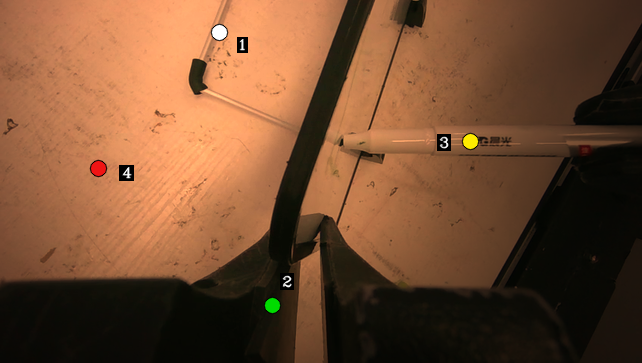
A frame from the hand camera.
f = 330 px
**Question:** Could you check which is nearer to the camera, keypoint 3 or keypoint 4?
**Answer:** keypoint 3

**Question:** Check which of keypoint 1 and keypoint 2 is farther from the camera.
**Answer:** keypoint 1

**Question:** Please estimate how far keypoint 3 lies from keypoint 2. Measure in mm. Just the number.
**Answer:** 79

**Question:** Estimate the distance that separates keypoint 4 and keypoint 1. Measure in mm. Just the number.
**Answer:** 140

